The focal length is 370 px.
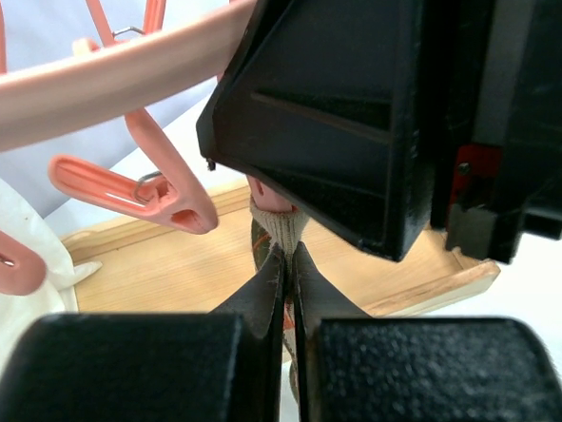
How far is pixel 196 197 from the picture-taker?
0.388 ft

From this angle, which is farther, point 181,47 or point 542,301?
point 542,301

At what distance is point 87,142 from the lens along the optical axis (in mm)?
604

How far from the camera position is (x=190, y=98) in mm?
702

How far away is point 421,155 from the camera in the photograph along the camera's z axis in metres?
0.065

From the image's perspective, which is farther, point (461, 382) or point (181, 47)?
point (181, 47)

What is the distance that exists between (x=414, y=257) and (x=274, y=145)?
0.400 metres

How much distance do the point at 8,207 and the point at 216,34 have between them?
1.356 ft

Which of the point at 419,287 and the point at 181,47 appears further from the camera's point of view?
the point at 419,287

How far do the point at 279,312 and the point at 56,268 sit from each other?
0.465 m

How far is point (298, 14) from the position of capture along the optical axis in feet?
0.250

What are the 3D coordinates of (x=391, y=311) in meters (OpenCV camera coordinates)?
(0.115, 0.105, 0.384)

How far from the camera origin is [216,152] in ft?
0.375

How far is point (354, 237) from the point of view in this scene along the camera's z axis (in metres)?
0.076

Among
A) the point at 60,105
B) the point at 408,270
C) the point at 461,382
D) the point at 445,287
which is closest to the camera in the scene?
the point at 461,382

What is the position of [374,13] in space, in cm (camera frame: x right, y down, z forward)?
(1.7, -3.6, 6.6)

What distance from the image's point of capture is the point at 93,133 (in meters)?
0.605

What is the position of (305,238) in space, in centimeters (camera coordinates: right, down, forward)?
(3.3, 3.6, 49.5)

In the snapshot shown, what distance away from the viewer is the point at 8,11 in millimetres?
448

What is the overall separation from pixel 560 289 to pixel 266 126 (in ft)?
1.515

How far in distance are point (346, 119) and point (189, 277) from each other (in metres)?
0.447

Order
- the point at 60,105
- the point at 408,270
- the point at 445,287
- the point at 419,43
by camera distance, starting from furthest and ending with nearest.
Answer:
the point at 408,270, the point at 445,287, the point at 60,105, the point at 419,43

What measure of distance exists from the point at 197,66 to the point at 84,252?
49.9 centimetres
